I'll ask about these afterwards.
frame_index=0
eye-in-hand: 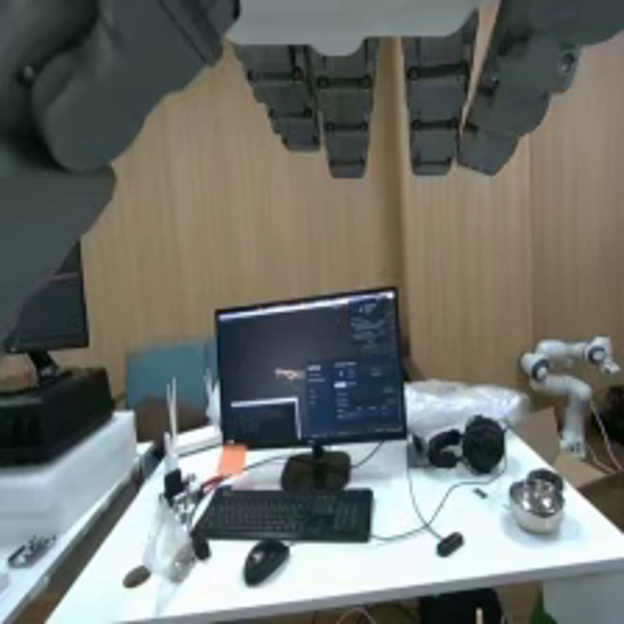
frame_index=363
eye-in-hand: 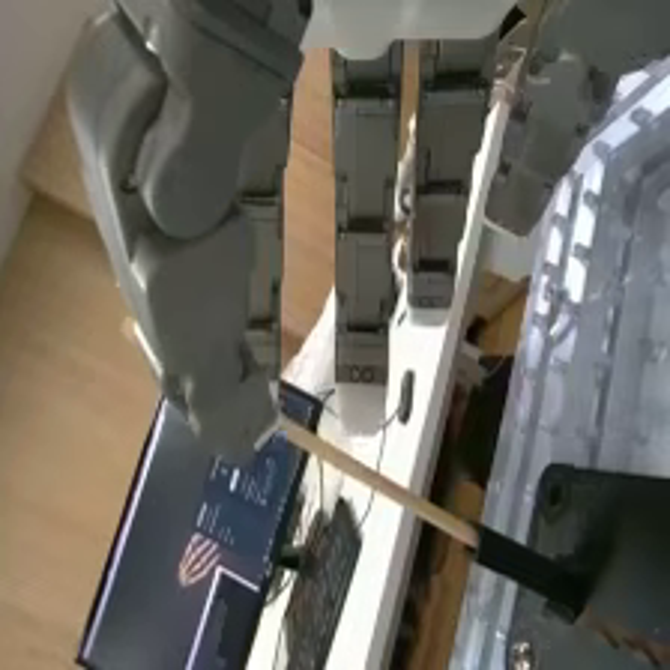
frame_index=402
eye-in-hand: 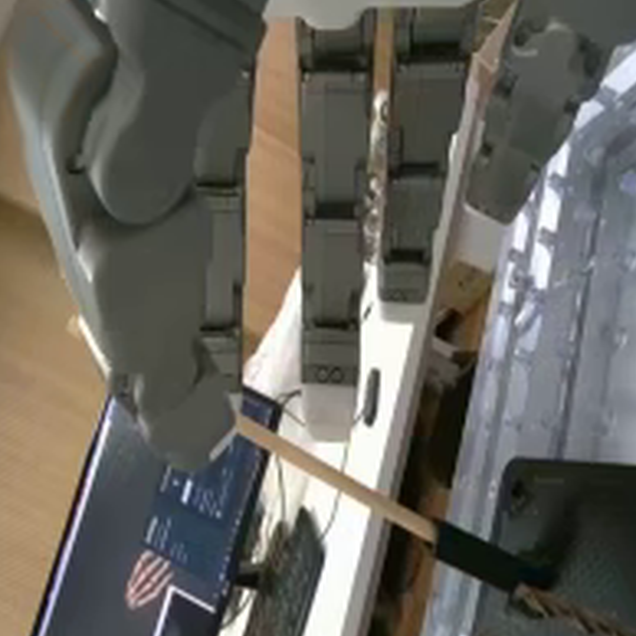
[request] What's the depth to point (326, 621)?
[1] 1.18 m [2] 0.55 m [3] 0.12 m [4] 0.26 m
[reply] 2
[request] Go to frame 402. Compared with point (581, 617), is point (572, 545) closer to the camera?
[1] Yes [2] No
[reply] 2
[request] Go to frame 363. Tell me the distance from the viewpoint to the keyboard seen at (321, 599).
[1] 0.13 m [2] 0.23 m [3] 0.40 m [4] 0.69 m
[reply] 4
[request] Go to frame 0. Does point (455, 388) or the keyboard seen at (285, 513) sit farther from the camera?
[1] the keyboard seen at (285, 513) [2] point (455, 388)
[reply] 2
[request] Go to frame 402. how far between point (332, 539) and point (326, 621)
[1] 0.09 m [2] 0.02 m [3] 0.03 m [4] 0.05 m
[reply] 1
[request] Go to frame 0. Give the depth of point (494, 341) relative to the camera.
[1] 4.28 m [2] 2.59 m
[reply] 2
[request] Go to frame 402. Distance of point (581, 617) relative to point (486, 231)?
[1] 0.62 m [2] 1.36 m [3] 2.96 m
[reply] 1
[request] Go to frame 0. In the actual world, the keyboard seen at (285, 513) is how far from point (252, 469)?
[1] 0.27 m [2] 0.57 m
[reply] 1
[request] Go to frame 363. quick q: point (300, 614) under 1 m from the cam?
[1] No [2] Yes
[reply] 2
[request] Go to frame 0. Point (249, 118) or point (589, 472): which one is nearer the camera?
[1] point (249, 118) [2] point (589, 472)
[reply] 2
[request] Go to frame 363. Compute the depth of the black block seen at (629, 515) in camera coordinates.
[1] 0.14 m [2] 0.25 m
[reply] 1
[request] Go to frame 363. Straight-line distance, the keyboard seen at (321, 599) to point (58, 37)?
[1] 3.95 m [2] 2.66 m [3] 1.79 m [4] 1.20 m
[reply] 2
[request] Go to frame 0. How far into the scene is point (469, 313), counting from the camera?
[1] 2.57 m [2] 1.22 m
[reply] 1
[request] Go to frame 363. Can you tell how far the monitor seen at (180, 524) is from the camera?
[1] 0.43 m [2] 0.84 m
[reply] 2
